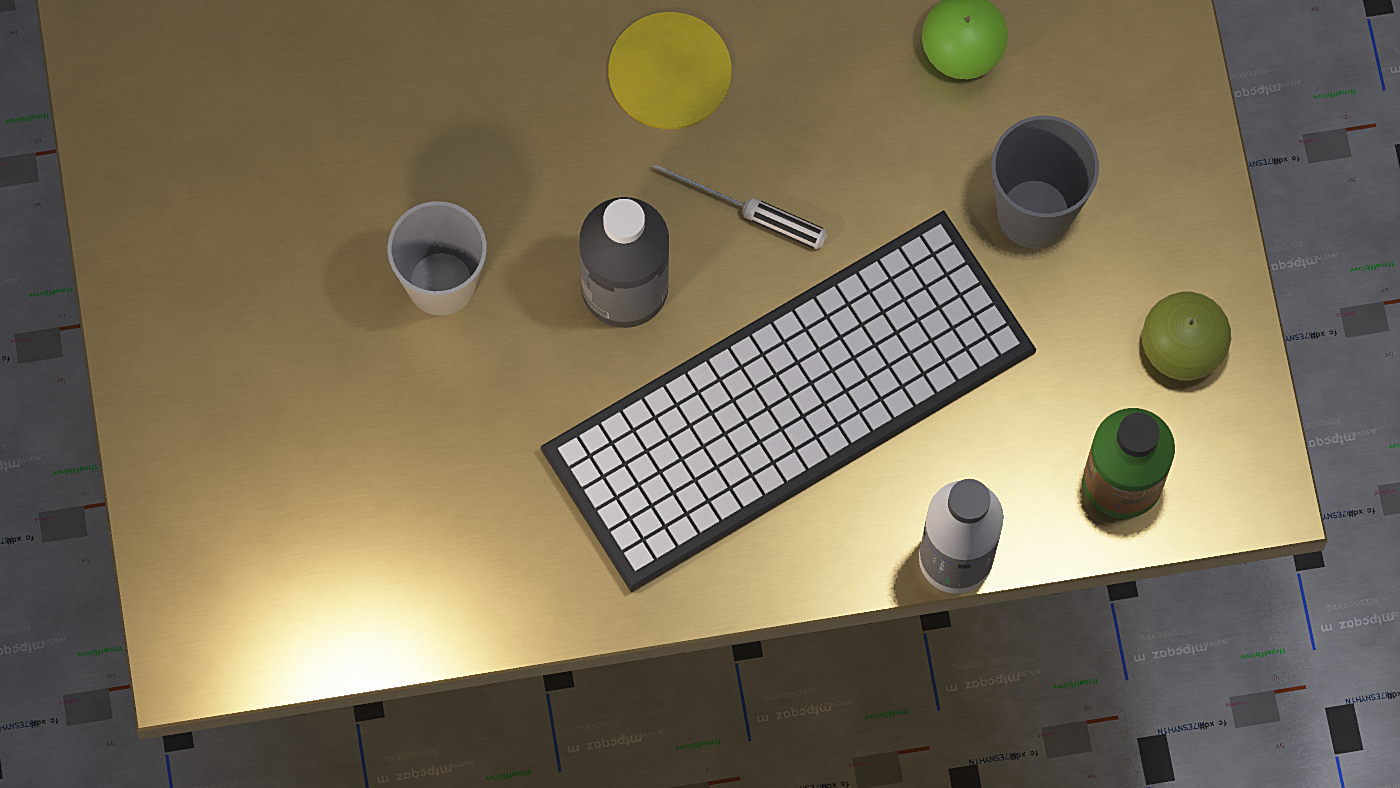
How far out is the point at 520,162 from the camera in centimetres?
385.5

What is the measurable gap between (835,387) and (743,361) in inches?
2.83

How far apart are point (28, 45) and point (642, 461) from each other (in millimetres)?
1089

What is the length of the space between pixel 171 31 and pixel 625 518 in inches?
20.73

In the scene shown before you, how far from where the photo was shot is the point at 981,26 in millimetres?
3829

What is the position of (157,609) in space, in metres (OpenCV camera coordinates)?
(-0.403, 0.160, 3.749)

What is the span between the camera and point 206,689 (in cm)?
373.2

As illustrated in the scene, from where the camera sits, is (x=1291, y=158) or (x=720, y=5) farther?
(x=1291, y=158)

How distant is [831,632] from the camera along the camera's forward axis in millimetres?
4466

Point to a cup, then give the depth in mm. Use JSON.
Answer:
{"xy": [1042, 178], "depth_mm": 3846}

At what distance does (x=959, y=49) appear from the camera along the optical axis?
3.828m

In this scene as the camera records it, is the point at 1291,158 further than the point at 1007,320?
Yes

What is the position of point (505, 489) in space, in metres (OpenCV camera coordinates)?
(-0.146, 0.071, 3.779)

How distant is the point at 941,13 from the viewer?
3837 mm

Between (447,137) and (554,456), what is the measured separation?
10.70 inches

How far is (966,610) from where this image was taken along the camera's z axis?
4.474m

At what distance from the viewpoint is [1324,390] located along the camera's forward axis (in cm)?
453.7

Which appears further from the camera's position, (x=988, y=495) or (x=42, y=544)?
(x=42, y=544)
